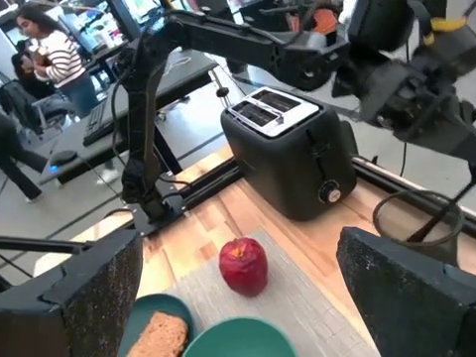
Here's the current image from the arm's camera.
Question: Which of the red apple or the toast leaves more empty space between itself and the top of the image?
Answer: The toast.

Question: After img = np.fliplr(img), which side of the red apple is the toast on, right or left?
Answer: Right.

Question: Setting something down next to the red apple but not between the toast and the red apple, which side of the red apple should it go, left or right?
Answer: Right.

